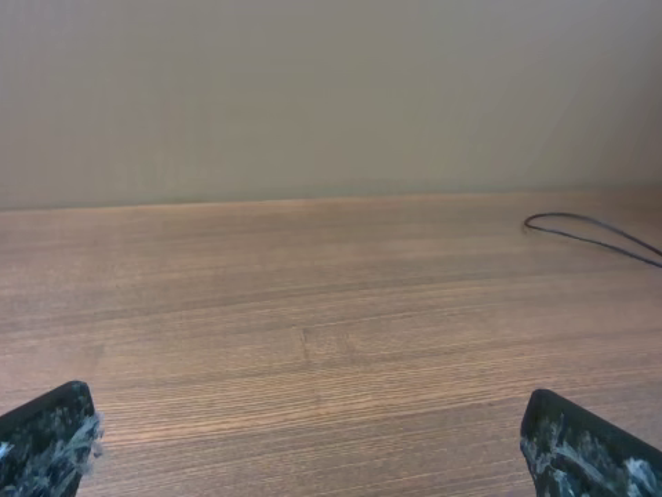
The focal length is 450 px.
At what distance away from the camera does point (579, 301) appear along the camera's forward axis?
453 mm

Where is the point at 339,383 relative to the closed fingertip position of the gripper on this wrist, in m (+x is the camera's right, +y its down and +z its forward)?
(0.011, 0.067, 0.243)

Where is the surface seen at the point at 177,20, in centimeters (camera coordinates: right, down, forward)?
(-17.6, -26.1, 50.2)

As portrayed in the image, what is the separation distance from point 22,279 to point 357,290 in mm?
329

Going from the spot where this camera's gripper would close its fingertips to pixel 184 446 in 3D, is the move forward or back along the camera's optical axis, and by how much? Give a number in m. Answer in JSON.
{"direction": "forward", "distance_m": 0.185}

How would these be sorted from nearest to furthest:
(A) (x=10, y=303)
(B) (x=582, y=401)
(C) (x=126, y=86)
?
1. (B) (x=582, y=401)
2. (A) (x=10, y=303)
3. (C) (x=126, y=86)

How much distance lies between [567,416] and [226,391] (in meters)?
0.279

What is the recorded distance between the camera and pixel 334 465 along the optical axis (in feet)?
0.908

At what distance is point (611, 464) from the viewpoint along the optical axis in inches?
2.77

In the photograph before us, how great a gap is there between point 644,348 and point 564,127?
408mm

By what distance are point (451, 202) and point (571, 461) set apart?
59.7 centimetres

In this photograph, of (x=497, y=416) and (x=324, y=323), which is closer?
(x=497, y=416)

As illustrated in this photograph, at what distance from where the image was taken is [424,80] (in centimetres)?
60.5

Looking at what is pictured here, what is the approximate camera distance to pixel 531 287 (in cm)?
46.8

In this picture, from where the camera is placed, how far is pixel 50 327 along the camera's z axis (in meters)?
0.368

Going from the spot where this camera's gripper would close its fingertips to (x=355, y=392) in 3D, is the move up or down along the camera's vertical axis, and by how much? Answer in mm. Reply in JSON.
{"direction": "down", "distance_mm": 72}

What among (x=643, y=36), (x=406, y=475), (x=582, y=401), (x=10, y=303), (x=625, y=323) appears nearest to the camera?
(x=406, y=475)

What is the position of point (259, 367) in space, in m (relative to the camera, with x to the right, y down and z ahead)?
(-0.055, 0.092, 0.345)

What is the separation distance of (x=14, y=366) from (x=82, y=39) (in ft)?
1.197

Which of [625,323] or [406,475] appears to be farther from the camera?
[625,323]

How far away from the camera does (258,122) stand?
58.3cm

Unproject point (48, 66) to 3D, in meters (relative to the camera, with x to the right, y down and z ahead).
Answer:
(-0.322, -0.207, 0.494)

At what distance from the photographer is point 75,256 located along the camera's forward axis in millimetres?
467

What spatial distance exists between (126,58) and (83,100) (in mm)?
73

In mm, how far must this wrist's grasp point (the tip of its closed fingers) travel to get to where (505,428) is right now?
266

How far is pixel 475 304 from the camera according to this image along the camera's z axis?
43.7 centimetres

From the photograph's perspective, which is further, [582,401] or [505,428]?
[582,401]
